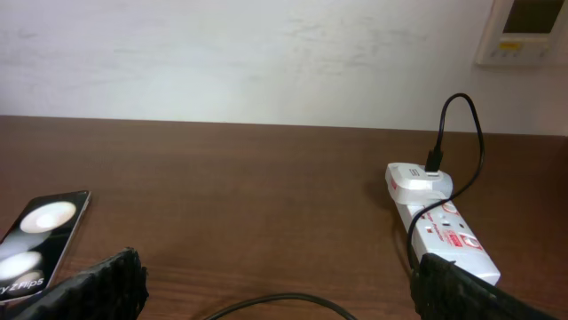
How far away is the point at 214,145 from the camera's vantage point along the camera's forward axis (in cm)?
54.0

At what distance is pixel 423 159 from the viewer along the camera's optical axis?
19.98 inches

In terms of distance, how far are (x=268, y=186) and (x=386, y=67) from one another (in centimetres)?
33.8

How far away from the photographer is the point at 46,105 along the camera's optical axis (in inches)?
25.08

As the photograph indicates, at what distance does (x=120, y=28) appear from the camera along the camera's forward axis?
0.549m

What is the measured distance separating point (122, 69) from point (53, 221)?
359 mm

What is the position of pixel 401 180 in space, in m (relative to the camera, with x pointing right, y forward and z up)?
(0.145, 0.348, -0.025)

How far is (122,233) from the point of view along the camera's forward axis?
339 millimetres

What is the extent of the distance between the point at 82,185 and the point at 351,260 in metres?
0.393

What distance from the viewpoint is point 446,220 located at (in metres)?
0.329

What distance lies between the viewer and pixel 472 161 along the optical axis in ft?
1.658

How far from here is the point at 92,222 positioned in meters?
0.353

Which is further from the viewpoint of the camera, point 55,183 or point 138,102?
point 138,102

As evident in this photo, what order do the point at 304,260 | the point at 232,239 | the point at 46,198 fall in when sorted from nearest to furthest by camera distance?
the point at 304,260
the point at 232,239
the point at 46,198

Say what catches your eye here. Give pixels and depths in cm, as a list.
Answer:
- charger [287,297]: 27.1 cm
- socket [440,226]: 32.0 cm
- pale wall [265,53]: 55.7 cm

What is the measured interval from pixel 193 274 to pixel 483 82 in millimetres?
617

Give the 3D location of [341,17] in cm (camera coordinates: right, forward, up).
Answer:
(10.8, 51.9, 25.6)

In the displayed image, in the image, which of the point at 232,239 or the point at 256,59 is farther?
the point at 256,59
